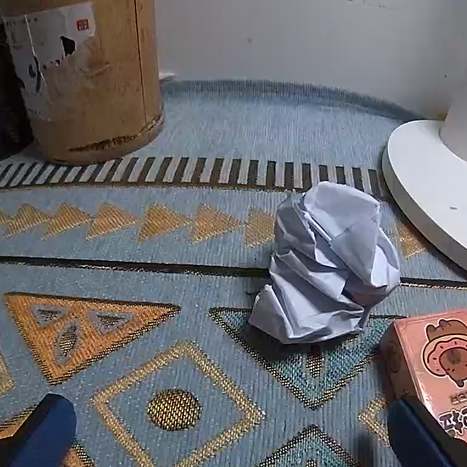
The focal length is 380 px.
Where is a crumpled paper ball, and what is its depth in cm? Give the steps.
Location: (325, 273)
Opposite edges: (313, 343), (353, 187)
Span in pixels = √((353 − 313)² + (343 − 187)²) = 161 px
Real span ≈ 5.7 cm
Depth = focal length × real span / span in pixels = 380 × 5.7 / 161 = 13.5 cm
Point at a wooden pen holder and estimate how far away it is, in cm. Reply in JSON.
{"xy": [86, 65], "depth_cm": 16.4}
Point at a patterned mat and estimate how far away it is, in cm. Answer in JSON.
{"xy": [172, 413], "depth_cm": 12.8}
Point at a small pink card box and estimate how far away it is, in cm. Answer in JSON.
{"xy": [456, 376], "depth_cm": 11.4}
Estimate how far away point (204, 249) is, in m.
0.174
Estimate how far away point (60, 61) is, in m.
0.157
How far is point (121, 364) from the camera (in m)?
0.139
